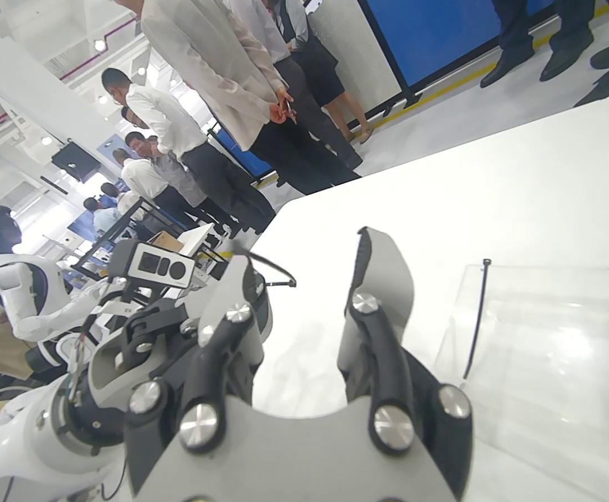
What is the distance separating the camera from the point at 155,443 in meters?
0.058

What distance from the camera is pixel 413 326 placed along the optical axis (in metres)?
0.246

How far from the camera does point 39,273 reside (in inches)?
54.52

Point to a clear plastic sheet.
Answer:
[547, 329]

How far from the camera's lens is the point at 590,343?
16.0cm

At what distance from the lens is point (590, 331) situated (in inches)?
6.42

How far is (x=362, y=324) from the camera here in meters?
0.080

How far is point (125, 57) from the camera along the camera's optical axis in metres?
3.813

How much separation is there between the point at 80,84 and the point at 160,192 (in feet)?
8.125

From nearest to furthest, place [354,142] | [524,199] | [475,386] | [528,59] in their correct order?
[475,386] < [524,199] < [528,59] < [354,142]

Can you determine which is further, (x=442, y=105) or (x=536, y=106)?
(x=442, y=105)

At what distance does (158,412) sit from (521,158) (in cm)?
38.8

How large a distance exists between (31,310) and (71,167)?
2992 mm

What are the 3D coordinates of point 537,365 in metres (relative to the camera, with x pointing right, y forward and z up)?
(0.162, 0.170, -0.079)

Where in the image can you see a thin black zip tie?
(280,271)

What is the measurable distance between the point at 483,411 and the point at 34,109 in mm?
4381

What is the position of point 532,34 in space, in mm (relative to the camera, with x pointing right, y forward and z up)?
(1359, 1483, 1287)

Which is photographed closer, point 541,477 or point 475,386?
point 541,477

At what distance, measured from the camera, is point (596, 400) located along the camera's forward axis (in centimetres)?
14.3
